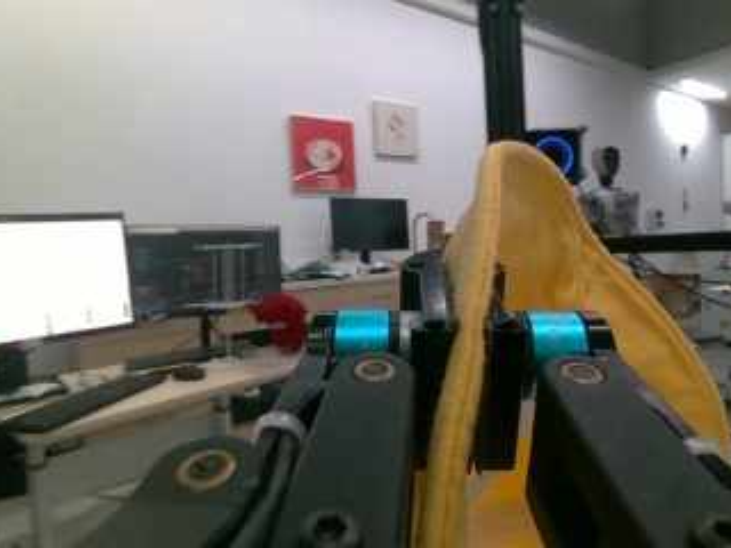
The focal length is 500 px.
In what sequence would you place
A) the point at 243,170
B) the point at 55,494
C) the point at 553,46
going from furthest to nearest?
the point at 553,46 > the point at 243,170 > the point at 55,494

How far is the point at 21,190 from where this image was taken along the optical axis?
8.572 feet

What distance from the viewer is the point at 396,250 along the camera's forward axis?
3595mm

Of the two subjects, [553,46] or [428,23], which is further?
[553,46]

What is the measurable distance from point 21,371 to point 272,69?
98.25 inches

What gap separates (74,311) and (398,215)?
2.453 metres

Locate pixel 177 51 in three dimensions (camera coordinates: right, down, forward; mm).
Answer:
(-1110, -1324, 3013)

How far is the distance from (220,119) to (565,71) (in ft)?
11.255

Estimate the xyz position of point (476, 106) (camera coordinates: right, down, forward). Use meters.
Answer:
(0.990, -1.490, 4.330)

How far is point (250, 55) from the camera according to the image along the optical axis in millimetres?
3261

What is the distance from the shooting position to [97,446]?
1.647 metres

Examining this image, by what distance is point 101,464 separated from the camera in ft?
5.420

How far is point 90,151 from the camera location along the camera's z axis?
277.5 centimetres

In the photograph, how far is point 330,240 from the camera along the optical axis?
139.16 inches

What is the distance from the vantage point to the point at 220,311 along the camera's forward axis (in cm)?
177.2

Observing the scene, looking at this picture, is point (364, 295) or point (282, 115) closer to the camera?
point (364, 295)

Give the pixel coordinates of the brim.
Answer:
(462,377)

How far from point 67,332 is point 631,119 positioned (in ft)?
18.801
